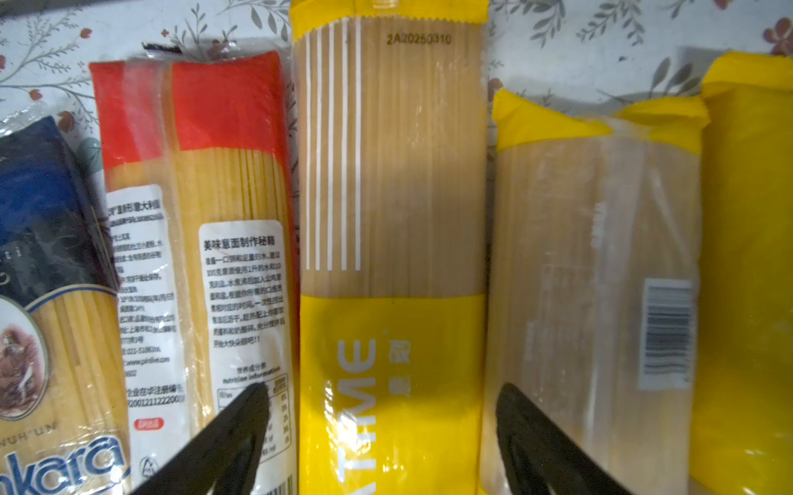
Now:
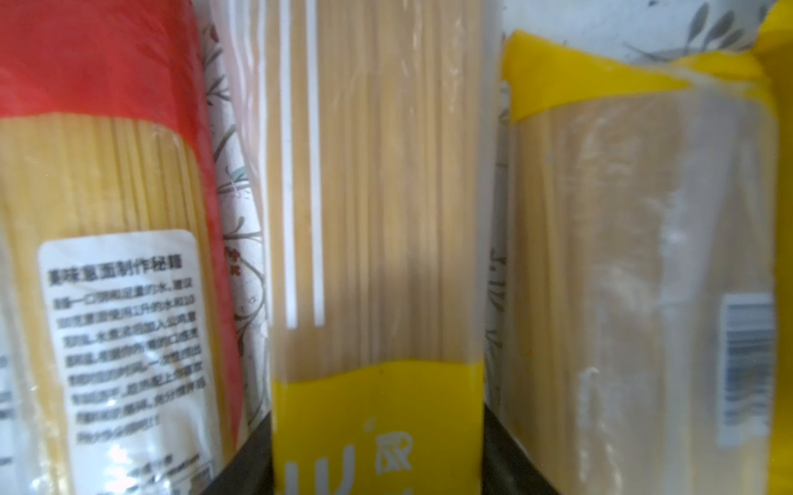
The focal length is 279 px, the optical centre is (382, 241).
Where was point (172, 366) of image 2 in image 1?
[267, 307]
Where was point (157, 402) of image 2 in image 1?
[259, 328]
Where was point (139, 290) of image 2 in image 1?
[251, 256]
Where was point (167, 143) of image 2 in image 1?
[267, 164]
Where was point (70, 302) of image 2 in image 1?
[214, 260]
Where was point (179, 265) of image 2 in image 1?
[273, 243]
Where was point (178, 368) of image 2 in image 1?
[270, 309]
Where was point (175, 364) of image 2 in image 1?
[269, 306]
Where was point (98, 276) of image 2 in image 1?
[230, 246]
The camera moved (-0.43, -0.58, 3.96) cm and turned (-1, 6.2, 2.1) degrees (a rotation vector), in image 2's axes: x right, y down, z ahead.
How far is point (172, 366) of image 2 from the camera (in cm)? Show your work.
Same point in image 1: (267, 307)
Lens distortion: small
With the camera's turn undone = (267, 307) rotated by (1, -6.2, -2.1) degrees = (233, 310)
Disparity in x = 233 - 172 = 61 px
Pixels from centre = 233 - 382 = -149 px
Depth = (focal length · move right - pixels from centre · move ahead) / disparity = (279 · (-0.43) - (-149) · 3.96) / 61 = (-119.97 - (-590.04)) / 61 = 470.07 / 61 = 7.7 cm
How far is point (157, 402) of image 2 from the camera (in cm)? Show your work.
Same point in image 1: (259, 328)
Lens distortion: small, but non-square pixels can throw off triangulation
Depth by eye ≈ 7.4 cm
